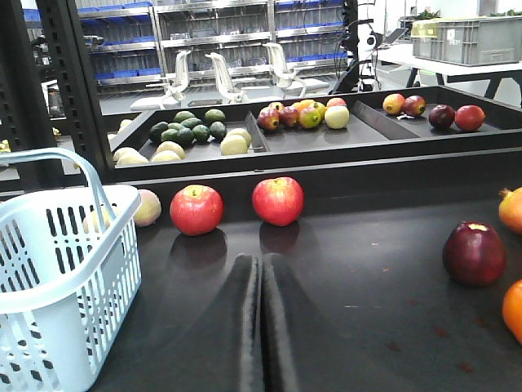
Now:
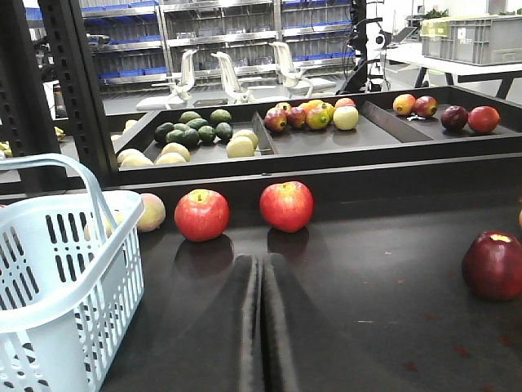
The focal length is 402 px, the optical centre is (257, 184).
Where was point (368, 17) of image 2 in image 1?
[359, 18]
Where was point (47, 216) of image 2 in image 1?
[48, 210]
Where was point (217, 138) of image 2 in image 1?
[211, 137]
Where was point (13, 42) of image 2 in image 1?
[12, 43]
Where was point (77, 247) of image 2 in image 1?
[77, 240]
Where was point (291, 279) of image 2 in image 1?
on the gripper
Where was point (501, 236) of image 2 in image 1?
[478, 225]
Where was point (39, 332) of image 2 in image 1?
[45, 313]
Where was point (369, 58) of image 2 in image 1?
[361, 59]
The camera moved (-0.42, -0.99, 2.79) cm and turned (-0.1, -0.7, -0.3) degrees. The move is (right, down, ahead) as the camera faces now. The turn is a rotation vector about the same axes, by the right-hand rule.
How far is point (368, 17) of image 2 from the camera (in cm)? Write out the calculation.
Same point in image 1: (359, 18)
Lens distortion: small
Corrected for the turn = (359, 18) rotated by (0.1, 0.7, 0.3) degrees = (365, 17)
Shift in x = 365 − 368 = -3 px, too small to triangulate
Estimated depth ≈ 220.7 cm
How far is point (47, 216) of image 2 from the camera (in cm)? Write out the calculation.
Same point in image 1: (48, 210)
Lens distortion: small
Corrected for the turn = (48, 210) rotated by (0.1, 0.7, 0.3) degrees = (54, 208)
Shift in y = 208 − 216 = -8 px, too small to triangulate
Estimated depth ≈ 58.6 cm
